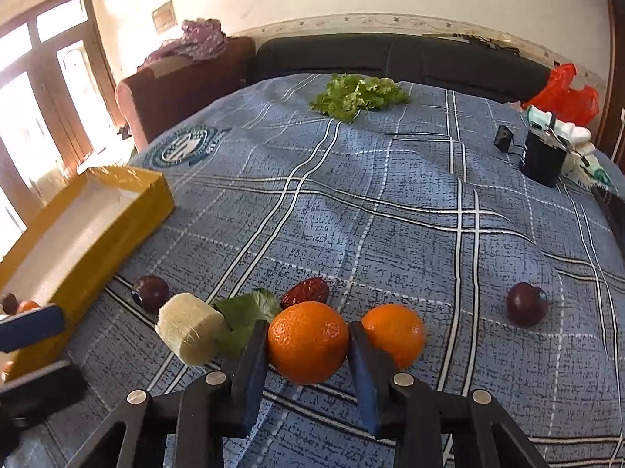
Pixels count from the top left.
- Pulled directly away from the camera, would the orange at (309, 335) lead the way ahead of the dark purple fruit at (151, 292)?
- No.
- In pixel coordinates, is x of the orange at (309, 335) minus x of the dark purple fruit at (151, 292) positive or negative?
- Positive.
- Suppose a bug flipped the camera feed horizontally. Would the orange at (309, 335) then show up to the right or left of the dark purple fruit at (151, 292)?
- Left.
- With one ping from a sonar on the camera, would it pick up the echo off the dark purple fruit at (151, 292) before the one off the orange at (309, 335)?
- No.
